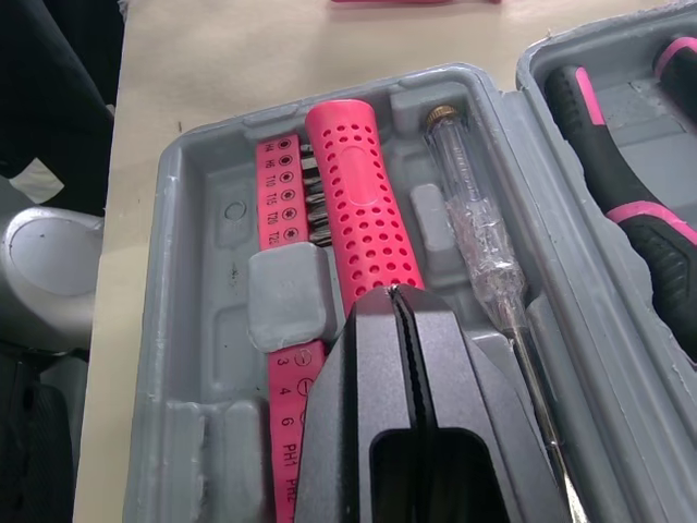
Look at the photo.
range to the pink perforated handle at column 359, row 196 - 4.9 inches
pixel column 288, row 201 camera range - 5.6 inches
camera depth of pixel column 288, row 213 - 5.5 inches
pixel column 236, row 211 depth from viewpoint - 6.2 inches
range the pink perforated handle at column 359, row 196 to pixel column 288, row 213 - 1.1 inches
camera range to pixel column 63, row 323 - 10.3 inches
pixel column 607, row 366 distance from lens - 3.9 inches
